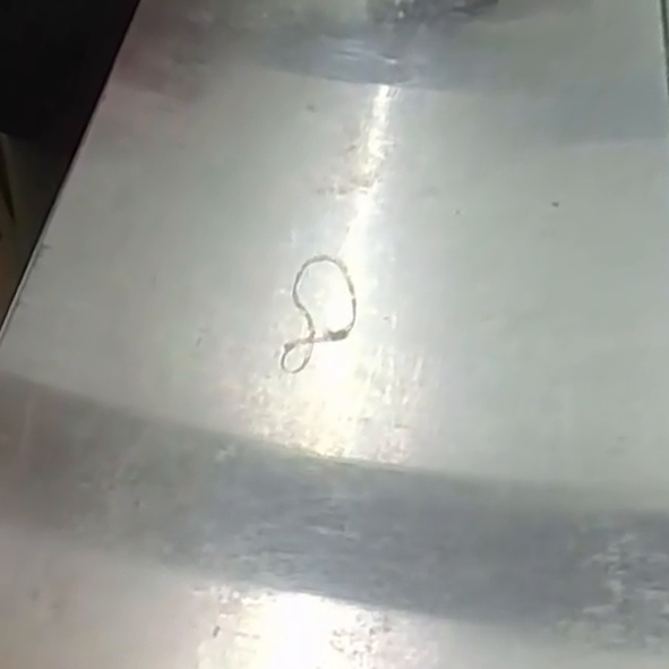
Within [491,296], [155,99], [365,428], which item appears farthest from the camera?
[155,99]

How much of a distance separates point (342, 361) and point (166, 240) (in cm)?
10.4

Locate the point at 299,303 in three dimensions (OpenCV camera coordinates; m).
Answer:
(-0.016, -0.014, 0.366)

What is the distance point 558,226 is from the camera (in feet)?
1.32

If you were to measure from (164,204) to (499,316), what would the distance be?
0.17 m

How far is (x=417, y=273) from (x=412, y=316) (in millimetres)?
24

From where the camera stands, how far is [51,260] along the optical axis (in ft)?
1.21

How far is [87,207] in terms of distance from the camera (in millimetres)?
389

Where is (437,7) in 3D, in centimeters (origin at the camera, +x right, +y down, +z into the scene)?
(7.2, -23.4, 60.6)

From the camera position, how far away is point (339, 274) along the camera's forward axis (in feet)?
1.24

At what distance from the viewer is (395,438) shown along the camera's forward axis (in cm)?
33.7

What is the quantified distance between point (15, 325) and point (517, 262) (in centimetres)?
23.1

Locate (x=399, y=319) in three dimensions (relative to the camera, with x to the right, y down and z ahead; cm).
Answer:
(2.8, -0.6, 36.6)

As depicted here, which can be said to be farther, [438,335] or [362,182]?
[362,182]

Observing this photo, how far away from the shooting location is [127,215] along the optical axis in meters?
0.39

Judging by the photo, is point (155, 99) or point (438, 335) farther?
point (155, 99)

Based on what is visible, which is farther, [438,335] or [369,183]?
[369,183]

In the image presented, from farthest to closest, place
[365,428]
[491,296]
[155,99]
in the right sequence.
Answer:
1. [155,99]
2. [491,296]
3. [365,428]

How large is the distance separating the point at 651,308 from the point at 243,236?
186 mm

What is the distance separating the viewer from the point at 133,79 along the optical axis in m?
0.45

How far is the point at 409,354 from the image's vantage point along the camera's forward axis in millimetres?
357

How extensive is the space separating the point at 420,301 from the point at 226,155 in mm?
129

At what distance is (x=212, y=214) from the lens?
1.290ft
